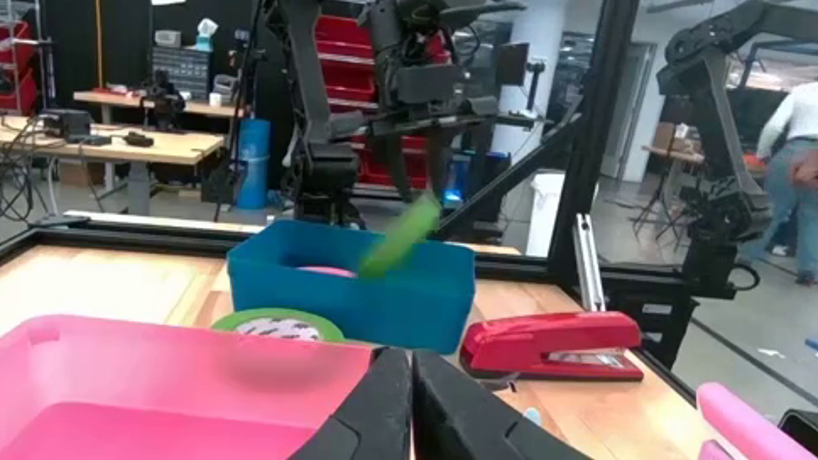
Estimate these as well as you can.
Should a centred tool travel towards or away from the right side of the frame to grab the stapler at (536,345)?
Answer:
towards
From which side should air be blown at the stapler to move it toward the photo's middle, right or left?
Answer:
right
